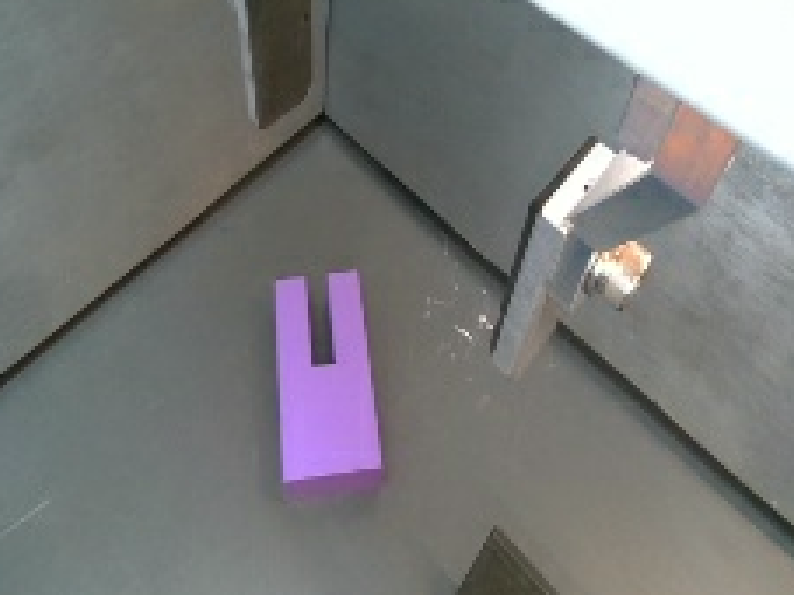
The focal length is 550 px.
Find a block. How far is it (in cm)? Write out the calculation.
Pixel: (327, 411)
Edges: (280, 389), (367, 379)
Span in pixels = √((367 − 280)² + (389 − 379)²) = 88 px
Actual span ≈ 4.8 cm
Depth = focal length × actual span ÷ span in pixels = 550 × 4.8 ÷ 88 = 30.0 cm
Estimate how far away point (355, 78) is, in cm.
41.3
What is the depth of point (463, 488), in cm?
29.7
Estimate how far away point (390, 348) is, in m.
0.338
